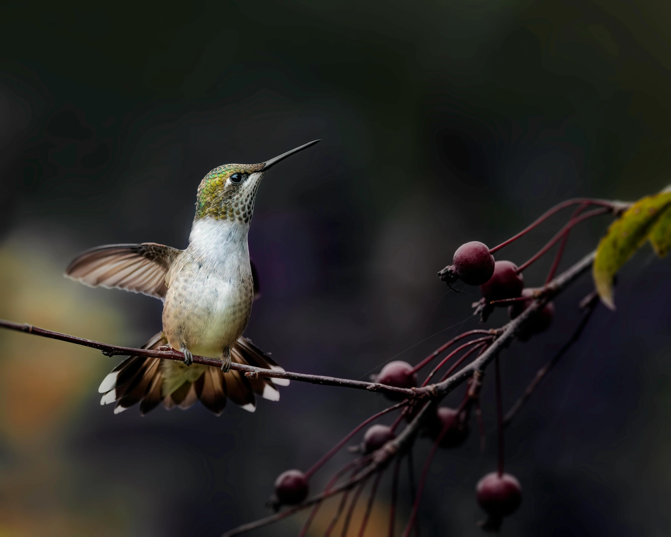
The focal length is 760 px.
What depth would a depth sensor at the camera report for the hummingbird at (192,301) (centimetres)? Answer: Depth: 19 cm.
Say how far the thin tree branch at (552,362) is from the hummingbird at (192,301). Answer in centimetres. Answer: I get 10 cm.
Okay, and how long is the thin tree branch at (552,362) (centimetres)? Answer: Around 5 cm, longest side.
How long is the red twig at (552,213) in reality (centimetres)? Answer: I'd guess 4 cm.
